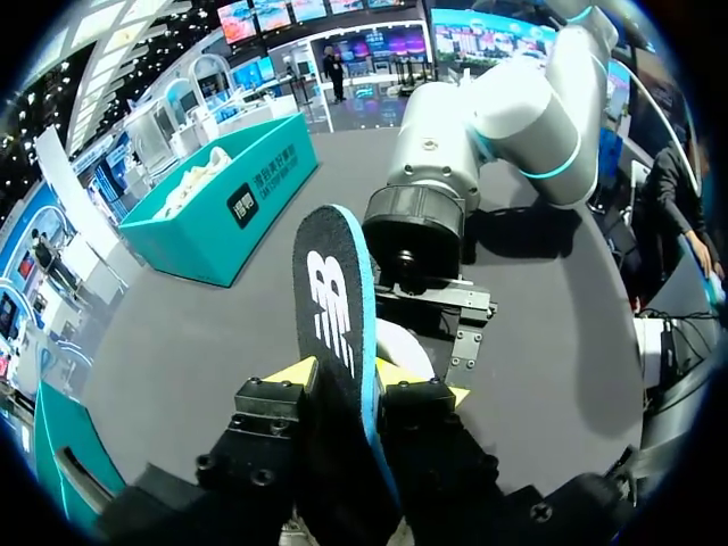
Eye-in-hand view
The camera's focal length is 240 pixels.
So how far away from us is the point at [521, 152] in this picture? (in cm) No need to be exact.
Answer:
About 17 cm.
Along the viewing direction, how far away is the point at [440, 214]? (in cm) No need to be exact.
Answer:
13 cm or so.
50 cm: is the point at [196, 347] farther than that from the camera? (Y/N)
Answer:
N
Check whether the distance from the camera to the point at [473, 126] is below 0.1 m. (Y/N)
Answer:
N
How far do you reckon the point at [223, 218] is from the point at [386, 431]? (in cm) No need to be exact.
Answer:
33 cm
